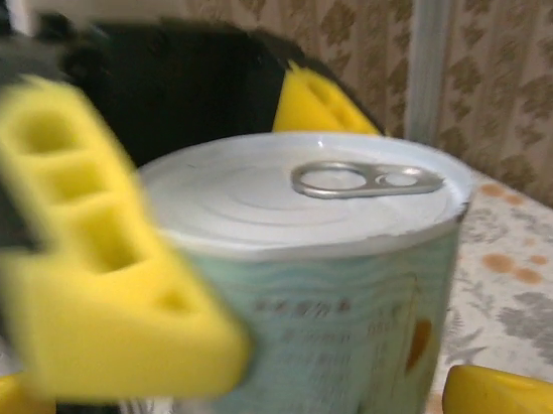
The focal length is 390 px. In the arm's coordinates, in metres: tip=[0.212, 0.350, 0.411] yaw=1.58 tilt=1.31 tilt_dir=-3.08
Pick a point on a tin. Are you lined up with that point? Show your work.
Tin: pixel (337, 283)
Going straight down, the gripper lands at: (248, 388)
Gap right in the picture: about 0.022 m
Gap up in the picture: about -0.007 m (measured parallel to the ground, though from here the point appears above the landing spot)
Picture right, in the arm's axes = (cos(yaw), sin(yaw)) = (cos(1.58), sin(1.58)) = (-0.009, 1.000)
Picture up, in the arm's axes = (-sin(yaw), cos(yaw)) = (-1.000, -0.009)
Move = gap right * picture right + gap up * picture up = 0.022 * (-0.009, 1.000) + (-0.007) * (-1.000, -0.009) = (0.007, 0.022) m
Target = tip + move = (0.212, 0.350) + (0.007, 0.022) = (0.219, 0.372) m
Distance to move = sqrt(0.007^2 + 0.022^2) = 0.023 m
Lined up (within 0.02 m)? 0.023 >= 0.02, so no
